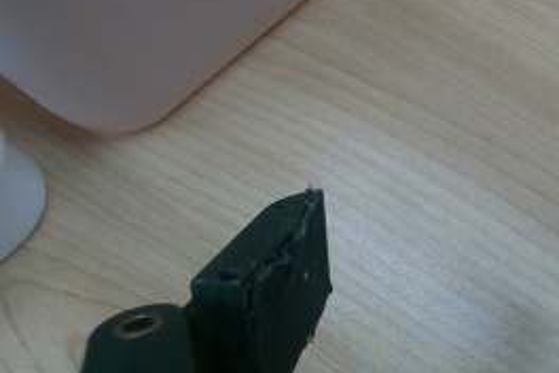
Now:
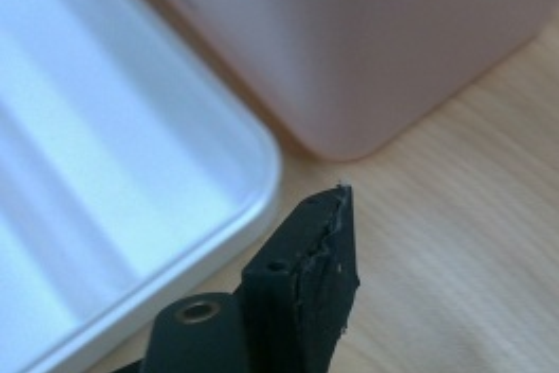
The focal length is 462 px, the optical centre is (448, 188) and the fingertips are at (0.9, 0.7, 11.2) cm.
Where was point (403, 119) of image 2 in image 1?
[198, 75]
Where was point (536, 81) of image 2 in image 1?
[369, 3]
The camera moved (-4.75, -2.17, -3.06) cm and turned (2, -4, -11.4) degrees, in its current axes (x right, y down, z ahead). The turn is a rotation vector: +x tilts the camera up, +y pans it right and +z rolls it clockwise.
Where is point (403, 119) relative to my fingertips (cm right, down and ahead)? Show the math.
Same point in image 1: (198, 75)
Lens distortion: small
With the camera's turn undone = (198, 75) rotated by (-2, 4, 11.4) degrees = (264, 53)
Shift in x = 264 − 403 = -139 px
Pixels from centre = 264 − 448 = -184 px
Depth = (focal length × move right − pixels from centre × move ahead) ÷ shift = (462 × (-4.75) − (-184) × (-3.06)) ÷ (-139) = (-2194.5 − 563.04) ÷ (-139) = -2757.54 ÷ (-139) = 19.8 cm
Right of the camera = (x − centre x) × depth ÷ focal length = (403 − 448) × 19.8 ÷ 462 = -1.9 cm
Down from the camera = (y − centre y) × depth ÷ focal length = (119 − 188) × 19.8 ÷ 462 = -3.0 cm
Offset = (right, down, depth) − fingertips = (-1.9, -3.0, 19.8) − (0.9, 0.7, 11.2) = (-2.8, -3.7, 8.6) cm
If I closed now, would that point be between the fingertips? no
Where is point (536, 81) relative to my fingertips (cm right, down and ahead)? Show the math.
Same point in image 1: (369, 3)
Lens distortion: small
With the camera's turn undone = (369, 3) rotated by (-2, 4, 11.4) degrees = (438, 14)
Shift in x = 438 − 536 = -98 px
Pixels from centre = 438 − 448 = -10 px
Depth = (focal length × move right − pixels from centre × move ahead) ÷ shift = (462 × (-4.75) − (-10) × (-3.06)) ÷ (-98) = (-2194.5 − 30.6) ÷ (-98) = -2225.1 ÷ (-98) = 22.7 cm
Right of the camera = (x − centre x) × depth ÷ focal length = (536 − 448) × 22.7 ÷ 462 = 4.3 cm
Down from the camera = (y − centre y) × depth ÷ focal length = (81 − 188) × 22.7 ÷ 462 = -5.3 cm
Offset = (right, down, depth) − fingertips = (4.3, -5.3, 22.7) − (0.9, 0.7, 11.2) = (3.4, -6.0, 11.5) cm
If I closed now, would that point be between the fingertips? no
